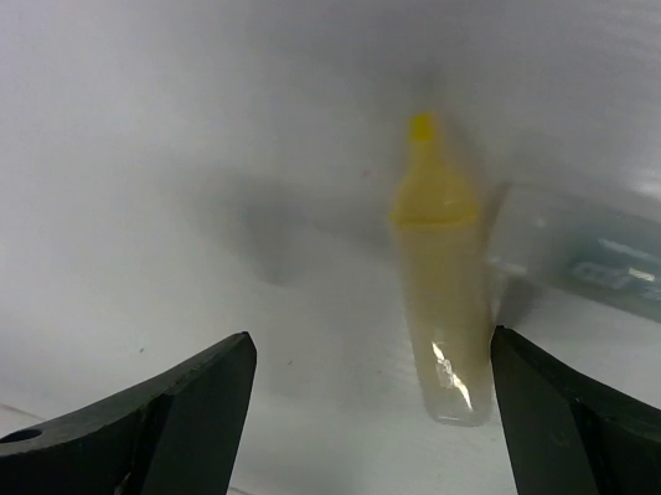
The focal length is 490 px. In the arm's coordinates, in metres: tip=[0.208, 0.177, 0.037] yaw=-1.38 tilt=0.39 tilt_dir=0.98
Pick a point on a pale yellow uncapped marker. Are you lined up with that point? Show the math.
Pale yellow uncapped marker: pixel (443, 299)
Where the gripper would land: (384, 315)
Error right in the image ≈ 0.019 m
Error up in the image ≈ 0.015 m
Image right, in the arm's axes = (cos(yaw), sin(yaw)) = (cos(-1.38), sin(-1.38)) = (0.190, -0.982)
Image up, in the arm's axes = (-sin(yaw), cos(yaw)) = (0.982, 0.190)
Move = error right * image right + error up * image up = 0.019 * (0.190, -0.982) + 0.015 * (0.982, 0.190) = (0.018, -0.016) m
New position = tip + move = (0.208, 0.177) + (0.018, -0.016) = (0.226, 0.161) m
Distance to move = sqrt(0.018^2 + (-0.016)^2) = 0.024 m
Lined up (within 0.02 m)? 0.024 >= 0.02, so no
